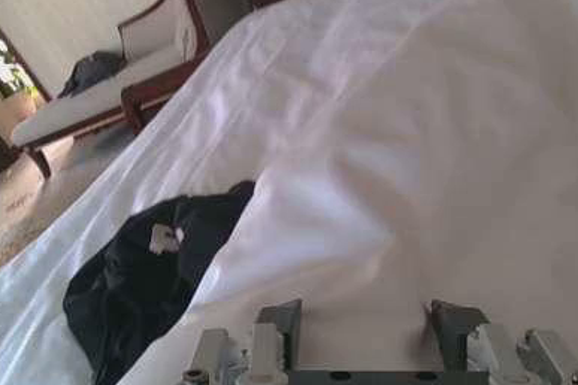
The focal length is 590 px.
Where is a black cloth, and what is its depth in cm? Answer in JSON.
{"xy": [94, 69], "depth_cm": 387.7}
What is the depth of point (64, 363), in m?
0.59
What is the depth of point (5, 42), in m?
4.29
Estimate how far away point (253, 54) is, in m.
1.30
